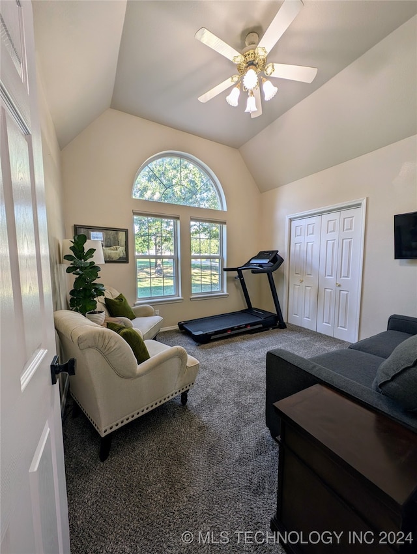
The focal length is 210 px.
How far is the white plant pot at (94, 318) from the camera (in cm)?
227.3
